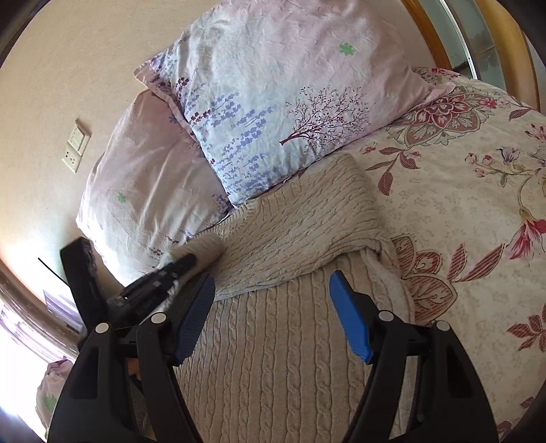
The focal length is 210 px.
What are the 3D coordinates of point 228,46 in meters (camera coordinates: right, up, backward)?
(-0.072, 0.289, -0.253)

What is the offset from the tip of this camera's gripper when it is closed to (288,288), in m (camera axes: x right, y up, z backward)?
(0.015, -0.031, -0.074)

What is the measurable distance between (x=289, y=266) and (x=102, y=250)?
591 millimetres

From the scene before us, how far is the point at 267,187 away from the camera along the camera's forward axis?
35.5 cm

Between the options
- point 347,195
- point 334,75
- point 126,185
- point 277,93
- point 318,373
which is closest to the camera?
point 318,373

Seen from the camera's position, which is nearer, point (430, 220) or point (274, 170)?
point (430, 220)

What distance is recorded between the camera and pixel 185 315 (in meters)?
0.077

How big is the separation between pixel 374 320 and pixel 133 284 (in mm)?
269

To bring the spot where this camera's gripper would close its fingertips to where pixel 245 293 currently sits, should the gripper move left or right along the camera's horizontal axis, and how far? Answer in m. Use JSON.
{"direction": "left", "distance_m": 0.033}

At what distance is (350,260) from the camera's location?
178mm

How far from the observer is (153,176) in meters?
0.368

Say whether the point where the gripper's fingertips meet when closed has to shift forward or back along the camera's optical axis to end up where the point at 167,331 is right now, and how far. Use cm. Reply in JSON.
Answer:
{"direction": "back", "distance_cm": 6.2}

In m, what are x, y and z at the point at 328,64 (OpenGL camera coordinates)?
(0.077, 0.217, -0.224)

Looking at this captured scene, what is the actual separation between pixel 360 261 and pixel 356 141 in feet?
0.701

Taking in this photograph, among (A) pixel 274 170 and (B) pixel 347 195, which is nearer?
(B) pixel 347 195

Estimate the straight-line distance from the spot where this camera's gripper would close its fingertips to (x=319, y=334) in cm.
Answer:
6.7

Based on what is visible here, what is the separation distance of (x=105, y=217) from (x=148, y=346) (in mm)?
494

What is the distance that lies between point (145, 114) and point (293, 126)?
0.971 ft

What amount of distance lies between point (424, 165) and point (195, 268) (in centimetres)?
30.5

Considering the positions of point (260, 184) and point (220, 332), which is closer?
point (220, 332)

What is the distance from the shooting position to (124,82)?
332 mm

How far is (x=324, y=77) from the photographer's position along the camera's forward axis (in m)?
0.234

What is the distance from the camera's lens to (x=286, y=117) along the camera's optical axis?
0.275 metres

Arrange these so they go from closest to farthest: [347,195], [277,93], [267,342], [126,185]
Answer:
1. [267,342]
2. [347,195]
3. [277,93]
4. [126,185]

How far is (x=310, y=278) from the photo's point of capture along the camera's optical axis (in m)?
0.194

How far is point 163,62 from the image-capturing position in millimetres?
301

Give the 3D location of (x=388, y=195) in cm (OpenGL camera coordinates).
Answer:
(12.1, 2.7, -19.5)
